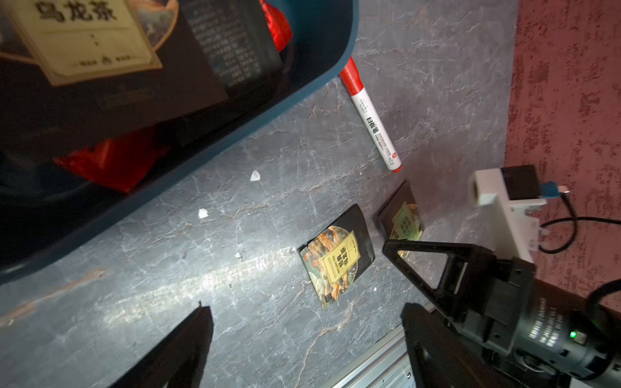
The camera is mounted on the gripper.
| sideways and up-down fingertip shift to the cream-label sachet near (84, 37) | 79 mm left, 99 mm up |
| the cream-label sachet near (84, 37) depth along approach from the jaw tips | 29 mm |
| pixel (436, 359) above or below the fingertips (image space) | below |
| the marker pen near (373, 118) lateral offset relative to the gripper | 70 mm right |
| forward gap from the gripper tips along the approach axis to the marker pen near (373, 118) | 179 mm |
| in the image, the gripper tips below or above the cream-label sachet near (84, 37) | below |
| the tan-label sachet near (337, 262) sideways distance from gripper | 32 mm right |
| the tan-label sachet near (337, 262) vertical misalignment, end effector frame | 84 mm down |
